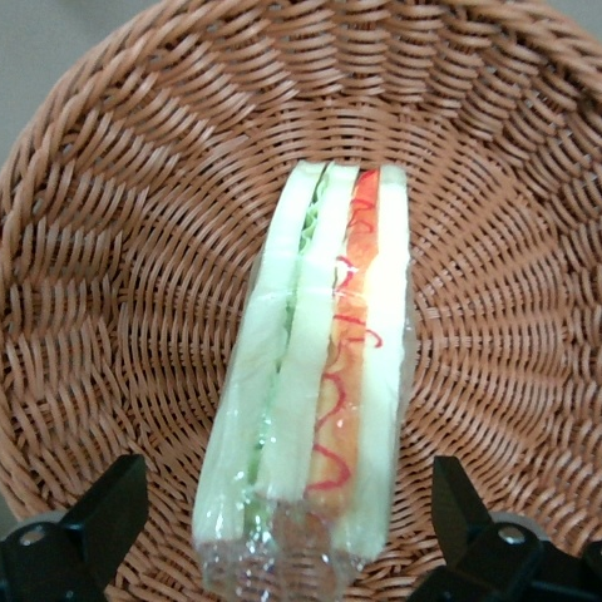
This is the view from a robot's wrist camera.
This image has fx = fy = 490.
What direction, left or right, puts the gripper in line with the basket at (577,250)?
(A) left
(B) right
Answer: (B)
Euclidean distance, fingertips → the sandwich at (315,378)?
(A) 4 cm
(B) 7 cm
(C) 11 cm
Answer: (A)
Along the tool's pointing axis, how far past the tip is the basket at (577,250)?
(A) 7 cm
(B) 13 cm
(C) 44 cm
(D) 24 cm
Answer: (A)
What is the up/down distance the TCP must travel in the tool frame to align with the basket at (577,250)?
(A) up 7 cm
(B) down 7 cm
Answer: (A)
